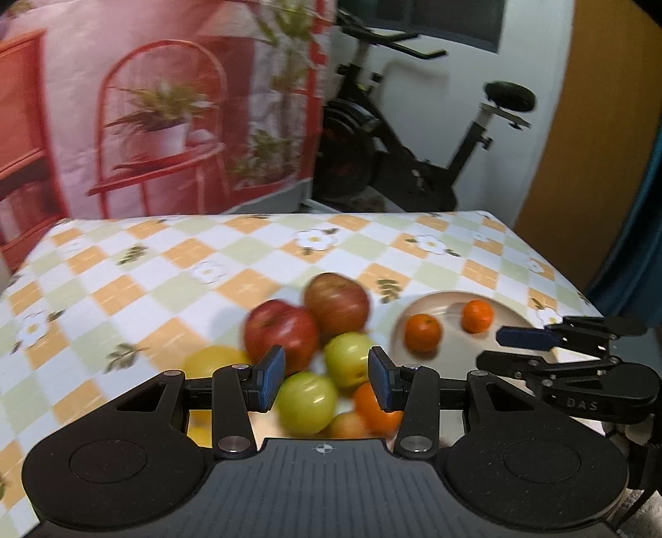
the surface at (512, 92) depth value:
75cm
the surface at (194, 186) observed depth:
87cm
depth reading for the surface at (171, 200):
82cm
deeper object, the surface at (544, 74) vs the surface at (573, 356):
the surface at (544, 74)
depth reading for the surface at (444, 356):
29cm
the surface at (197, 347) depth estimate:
27cm
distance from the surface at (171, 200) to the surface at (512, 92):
115cm
